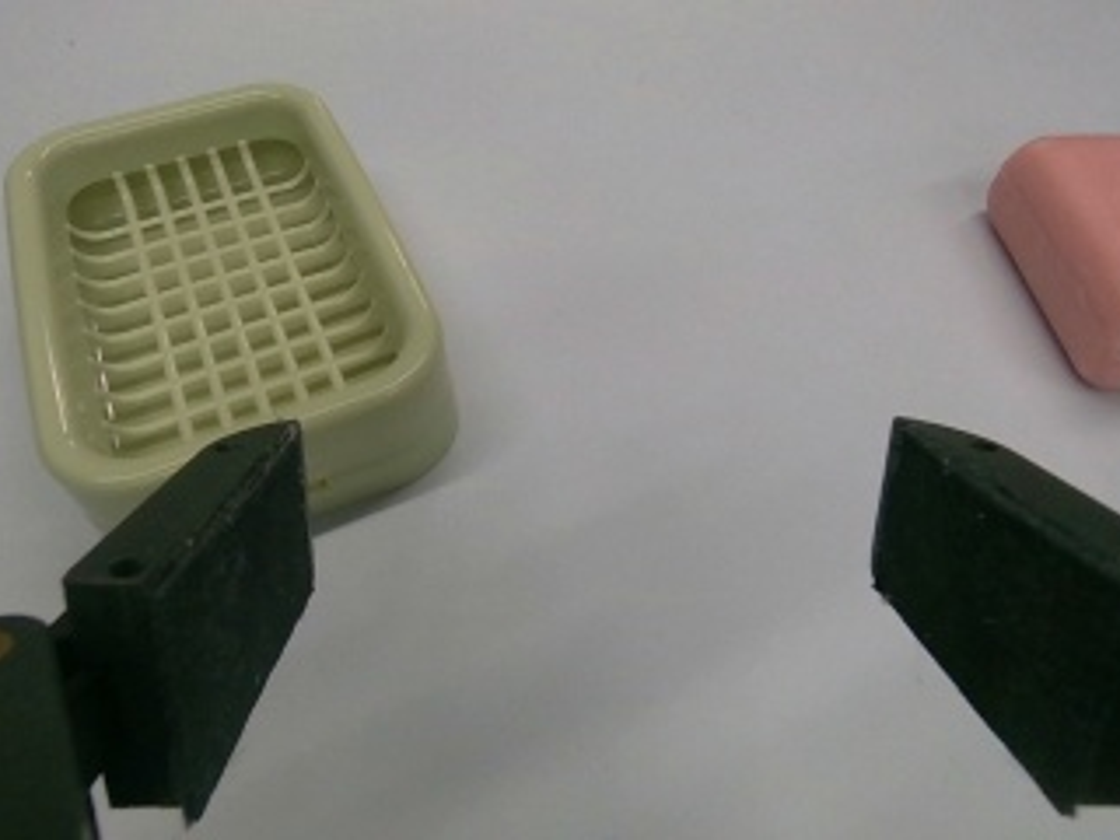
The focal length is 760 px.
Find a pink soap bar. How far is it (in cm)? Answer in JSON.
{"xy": [1118, 211], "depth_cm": 19.7}
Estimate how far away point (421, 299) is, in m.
0.169
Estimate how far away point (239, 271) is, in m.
0.194
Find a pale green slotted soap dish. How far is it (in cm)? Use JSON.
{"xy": [229, 313], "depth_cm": 18.6}
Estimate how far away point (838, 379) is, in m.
0.198
